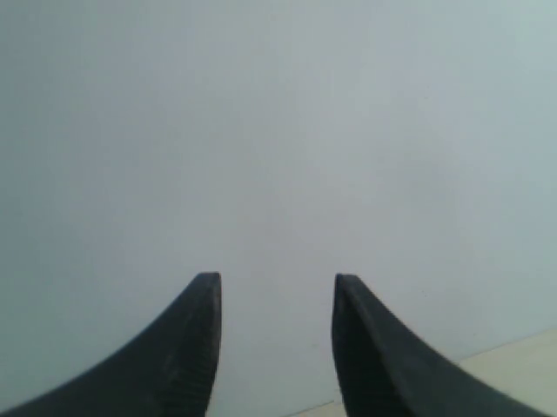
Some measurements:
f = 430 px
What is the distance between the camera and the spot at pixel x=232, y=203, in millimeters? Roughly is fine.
711
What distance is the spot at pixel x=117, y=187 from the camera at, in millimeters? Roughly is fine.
671
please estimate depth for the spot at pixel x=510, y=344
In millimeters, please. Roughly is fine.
893
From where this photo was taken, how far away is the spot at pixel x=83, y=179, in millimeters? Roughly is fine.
656
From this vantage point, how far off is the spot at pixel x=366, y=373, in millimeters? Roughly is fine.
85
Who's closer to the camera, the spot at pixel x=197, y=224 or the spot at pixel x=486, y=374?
spot at pixel x=197, y=224
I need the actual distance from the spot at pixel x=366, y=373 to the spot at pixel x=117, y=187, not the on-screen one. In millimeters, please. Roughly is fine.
645
